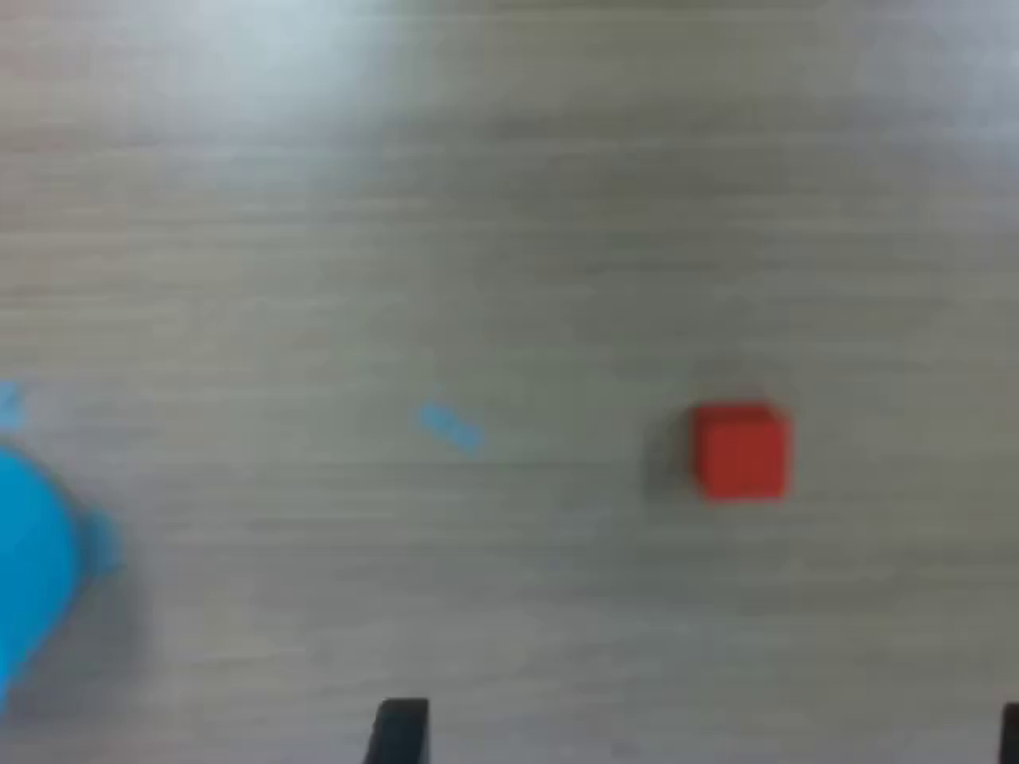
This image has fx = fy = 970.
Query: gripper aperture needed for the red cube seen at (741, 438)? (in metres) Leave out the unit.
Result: 0.030
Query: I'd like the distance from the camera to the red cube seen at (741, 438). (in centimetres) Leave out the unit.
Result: 30.0
